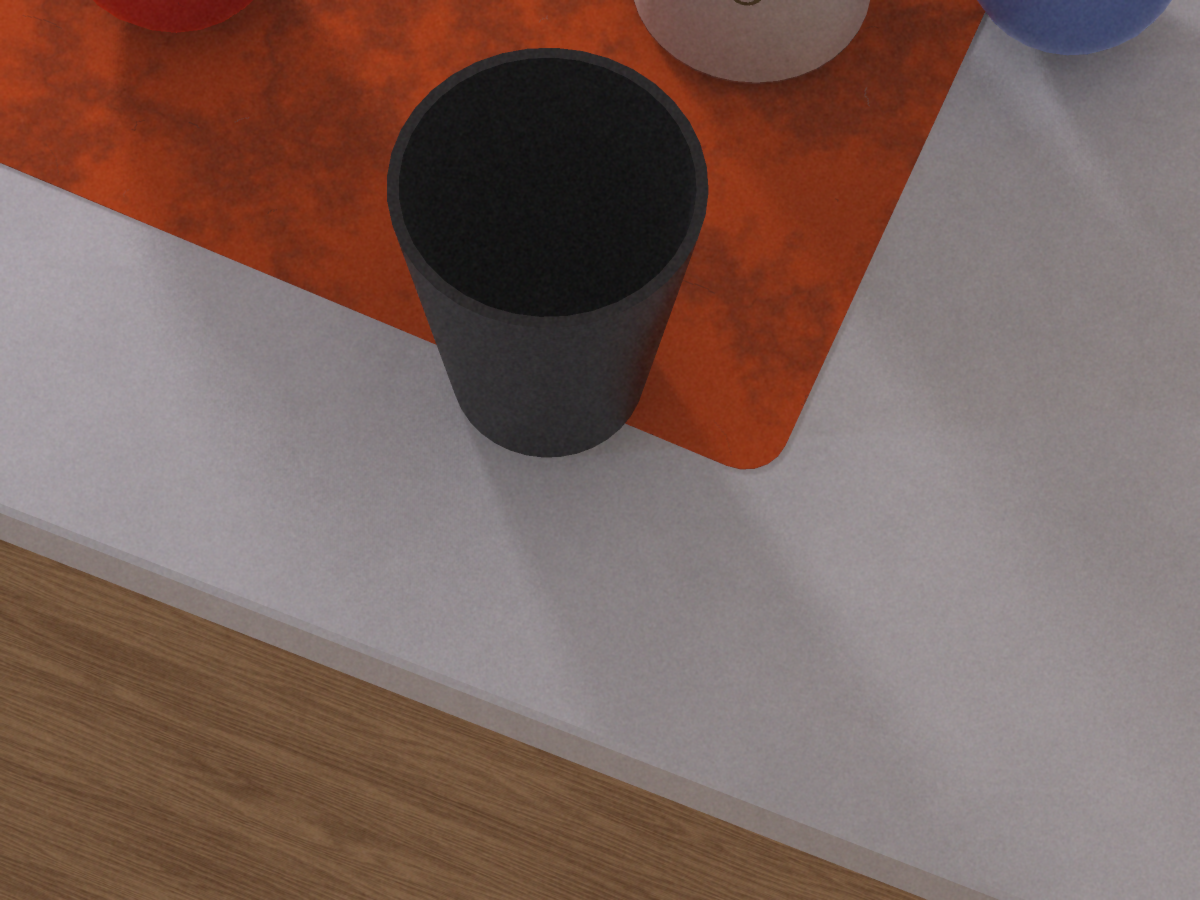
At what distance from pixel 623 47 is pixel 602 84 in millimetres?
124

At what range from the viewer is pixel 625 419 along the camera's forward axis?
688mm

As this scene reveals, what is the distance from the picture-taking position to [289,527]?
67.9 centimetres

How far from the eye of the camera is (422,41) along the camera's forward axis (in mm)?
744

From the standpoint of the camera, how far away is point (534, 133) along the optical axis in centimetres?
64.5

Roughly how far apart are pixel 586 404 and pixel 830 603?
0.09m

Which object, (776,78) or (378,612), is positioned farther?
(776,78)

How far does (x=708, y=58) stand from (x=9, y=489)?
240mm

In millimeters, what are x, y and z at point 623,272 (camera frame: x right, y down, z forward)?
(7, -50, 683)

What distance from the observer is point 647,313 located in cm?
60.4

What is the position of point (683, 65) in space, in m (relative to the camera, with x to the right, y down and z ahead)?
(0.025, -0.117, 0.742)

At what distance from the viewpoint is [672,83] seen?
73.9 centimetres

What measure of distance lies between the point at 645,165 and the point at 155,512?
17.0 cm

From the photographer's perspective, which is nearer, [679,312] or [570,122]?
[570,122]

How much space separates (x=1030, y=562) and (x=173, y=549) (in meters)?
0.24

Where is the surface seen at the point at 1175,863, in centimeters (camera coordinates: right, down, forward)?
(15.3, 11.0, 64.5)

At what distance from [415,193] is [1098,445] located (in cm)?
21.2

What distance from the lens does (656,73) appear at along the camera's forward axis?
0.74m

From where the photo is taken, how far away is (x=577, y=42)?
744mm

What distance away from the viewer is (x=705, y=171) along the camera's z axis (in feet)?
1.99
